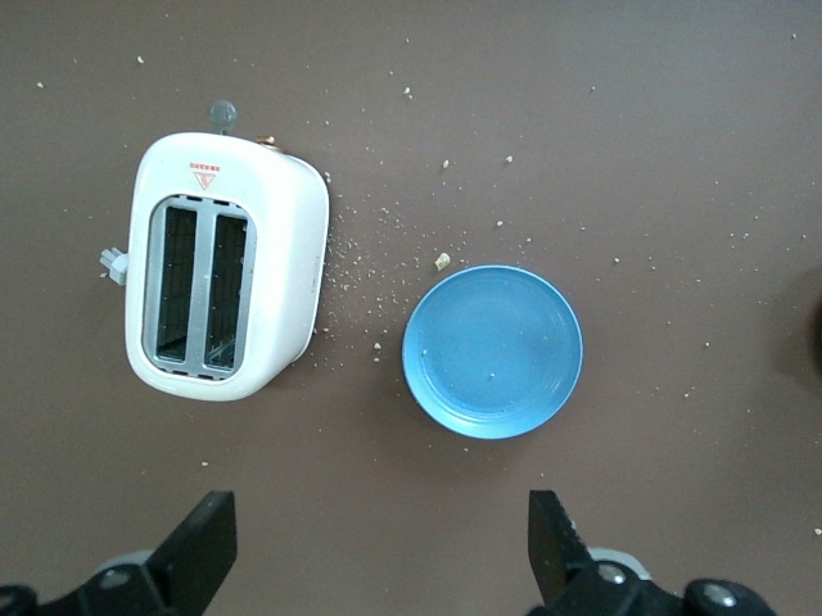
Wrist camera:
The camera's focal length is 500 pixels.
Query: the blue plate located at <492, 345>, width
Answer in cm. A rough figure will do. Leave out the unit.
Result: 20
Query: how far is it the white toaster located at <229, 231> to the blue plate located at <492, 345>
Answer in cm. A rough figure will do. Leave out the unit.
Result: 30
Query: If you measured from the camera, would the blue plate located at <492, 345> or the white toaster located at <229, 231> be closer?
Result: white toaster
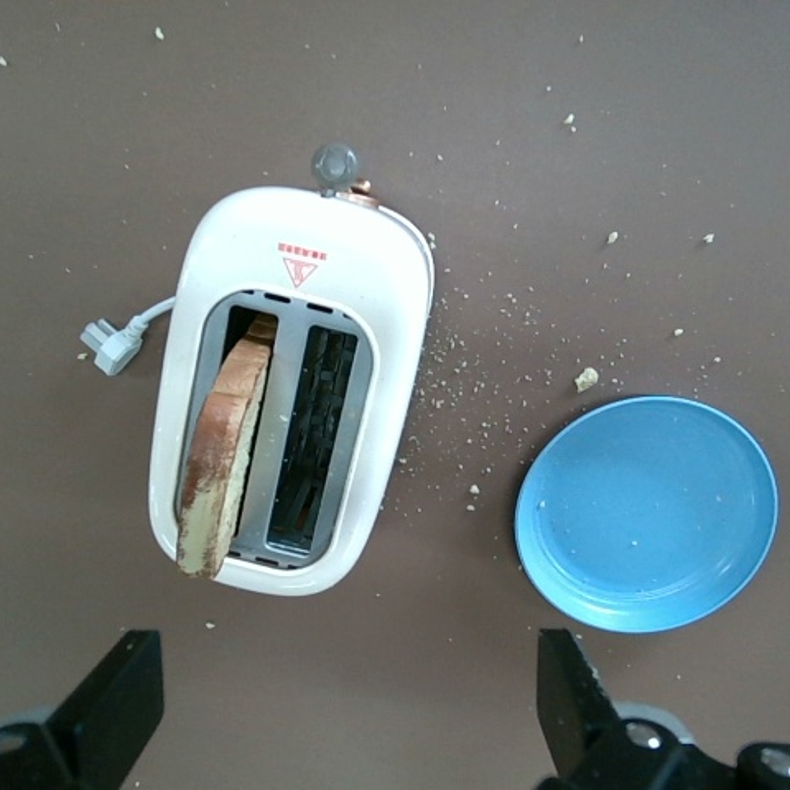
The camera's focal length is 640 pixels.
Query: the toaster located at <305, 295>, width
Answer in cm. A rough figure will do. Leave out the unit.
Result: 13
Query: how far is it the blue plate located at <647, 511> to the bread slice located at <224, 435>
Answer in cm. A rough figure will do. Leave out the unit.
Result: 37
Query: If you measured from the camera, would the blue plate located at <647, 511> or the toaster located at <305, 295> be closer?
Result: toaster
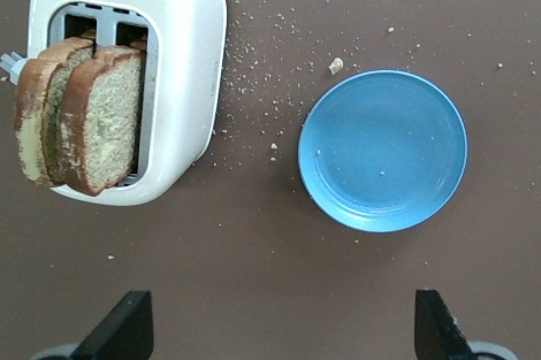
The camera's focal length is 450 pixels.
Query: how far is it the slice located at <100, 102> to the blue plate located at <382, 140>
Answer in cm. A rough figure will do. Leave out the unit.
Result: 32
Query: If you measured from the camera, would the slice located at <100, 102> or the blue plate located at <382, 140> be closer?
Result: slice
